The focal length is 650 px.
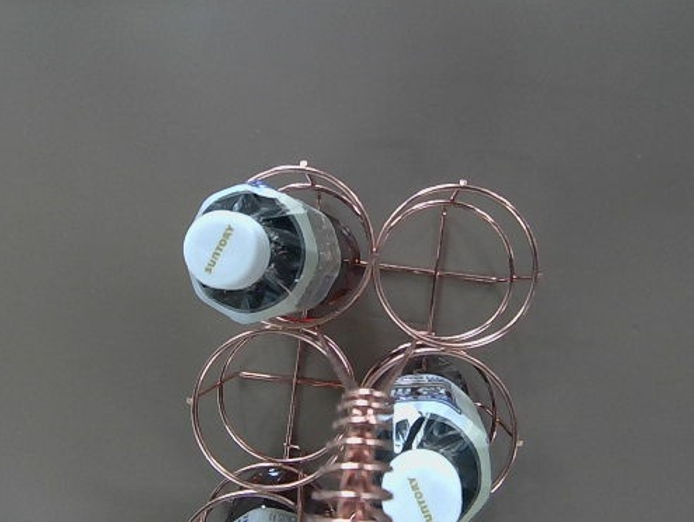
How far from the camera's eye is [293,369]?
1.524 ft

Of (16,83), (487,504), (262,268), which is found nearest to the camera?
(262,268)

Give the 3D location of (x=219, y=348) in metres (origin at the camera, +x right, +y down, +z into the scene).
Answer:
(-0.092, 0.063, 0.466)

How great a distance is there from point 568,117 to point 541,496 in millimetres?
264

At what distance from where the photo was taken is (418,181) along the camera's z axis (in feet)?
1.52

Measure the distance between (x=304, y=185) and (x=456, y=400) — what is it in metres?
0.20

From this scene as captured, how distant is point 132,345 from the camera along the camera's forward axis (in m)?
0.47

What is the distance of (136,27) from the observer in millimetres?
479

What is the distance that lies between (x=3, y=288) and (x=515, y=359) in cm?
37.6

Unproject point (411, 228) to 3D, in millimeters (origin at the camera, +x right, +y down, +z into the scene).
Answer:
(46, -23, 463)

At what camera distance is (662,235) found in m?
0.45

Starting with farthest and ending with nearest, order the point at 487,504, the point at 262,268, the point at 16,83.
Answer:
the point at 16,83 → the point at 487,504 → the point at 262,268

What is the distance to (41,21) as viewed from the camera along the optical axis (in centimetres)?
48.4

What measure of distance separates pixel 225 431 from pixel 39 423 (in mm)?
138

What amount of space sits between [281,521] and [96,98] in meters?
0.32

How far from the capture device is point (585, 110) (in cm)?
45.9

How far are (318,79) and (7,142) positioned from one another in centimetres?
23.5

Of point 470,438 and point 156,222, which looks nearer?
point 470,438

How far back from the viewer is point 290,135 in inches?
18.51

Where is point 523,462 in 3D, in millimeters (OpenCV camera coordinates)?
(123, 141, 453)

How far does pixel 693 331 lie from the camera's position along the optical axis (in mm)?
449

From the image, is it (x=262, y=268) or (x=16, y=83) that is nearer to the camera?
(x=262, y=268)
